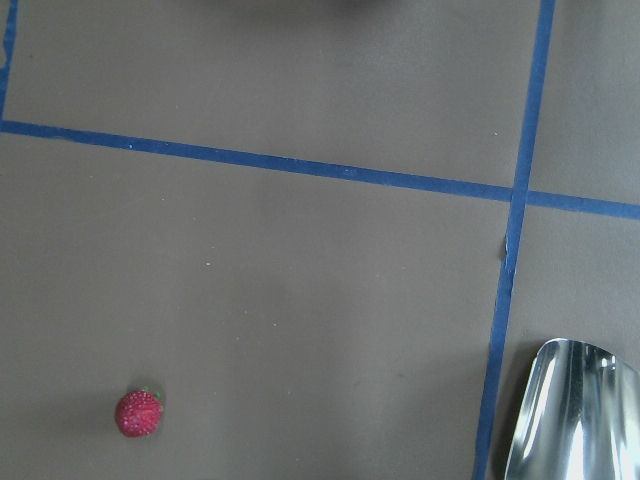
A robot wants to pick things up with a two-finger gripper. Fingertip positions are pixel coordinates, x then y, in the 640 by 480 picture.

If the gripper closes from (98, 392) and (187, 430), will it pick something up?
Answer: Yes

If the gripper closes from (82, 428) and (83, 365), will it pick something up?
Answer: No

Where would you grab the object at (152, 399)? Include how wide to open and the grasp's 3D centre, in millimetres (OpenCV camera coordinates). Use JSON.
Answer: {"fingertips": [[122, 379], [164, 440]], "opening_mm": 53, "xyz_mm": [-129, 124, 336]}

